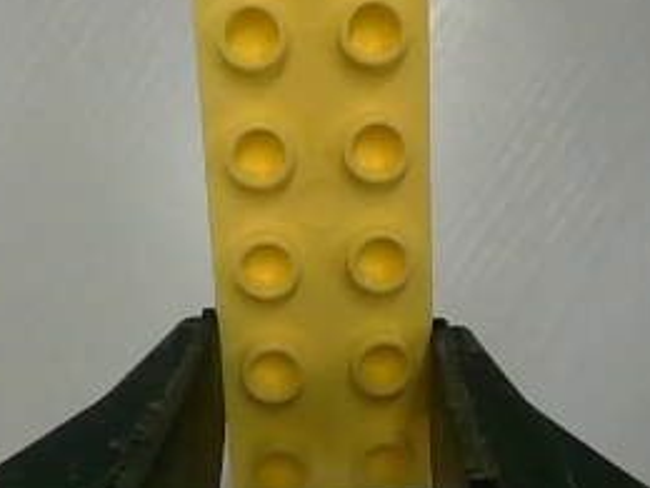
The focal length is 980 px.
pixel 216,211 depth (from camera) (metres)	0.14
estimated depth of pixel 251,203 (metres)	0.14
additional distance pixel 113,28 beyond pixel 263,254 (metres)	0.15
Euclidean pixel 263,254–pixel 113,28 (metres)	0.18
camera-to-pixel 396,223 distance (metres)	0.14
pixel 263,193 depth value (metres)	0.14
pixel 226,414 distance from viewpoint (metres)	0.15
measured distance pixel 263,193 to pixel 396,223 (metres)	0.02
